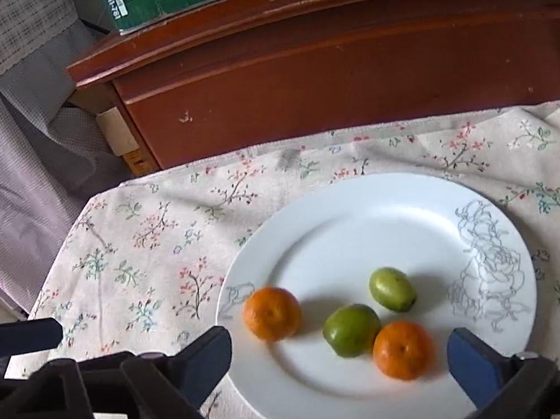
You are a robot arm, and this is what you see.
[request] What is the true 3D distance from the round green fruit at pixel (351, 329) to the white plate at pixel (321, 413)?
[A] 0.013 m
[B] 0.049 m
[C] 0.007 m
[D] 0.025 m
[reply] B
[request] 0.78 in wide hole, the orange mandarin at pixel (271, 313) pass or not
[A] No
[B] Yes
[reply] A
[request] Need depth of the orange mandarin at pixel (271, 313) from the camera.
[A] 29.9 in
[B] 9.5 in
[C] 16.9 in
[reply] B
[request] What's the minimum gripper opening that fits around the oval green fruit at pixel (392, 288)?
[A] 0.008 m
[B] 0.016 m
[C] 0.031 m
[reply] C
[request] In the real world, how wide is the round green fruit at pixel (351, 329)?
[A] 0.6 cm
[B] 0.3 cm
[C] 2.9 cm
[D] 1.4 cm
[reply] C
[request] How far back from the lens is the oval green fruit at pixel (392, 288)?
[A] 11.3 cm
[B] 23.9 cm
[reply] B
